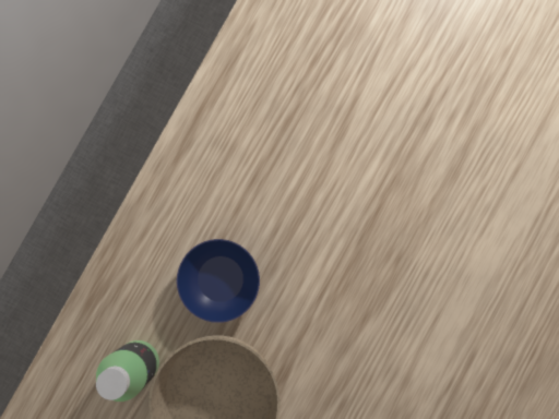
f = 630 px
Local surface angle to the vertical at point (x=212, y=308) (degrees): 45 degrees
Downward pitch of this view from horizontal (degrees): 87 degrees
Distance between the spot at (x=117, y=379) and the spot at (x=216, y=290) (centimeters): 16.0 centimetres
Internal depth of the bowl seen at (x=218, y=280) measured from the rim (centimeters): 2.8 centimetres
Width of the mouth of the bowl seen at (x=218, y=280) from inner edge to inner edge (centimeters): 9.0 centimetres
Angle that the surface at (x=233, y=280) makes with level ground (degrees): 0 degrees
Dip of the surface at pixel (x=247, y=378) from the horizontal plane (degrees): 0 degrees
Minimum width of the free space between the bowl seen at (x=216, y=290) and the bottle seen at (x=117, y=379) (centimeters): 6.4 centimetres
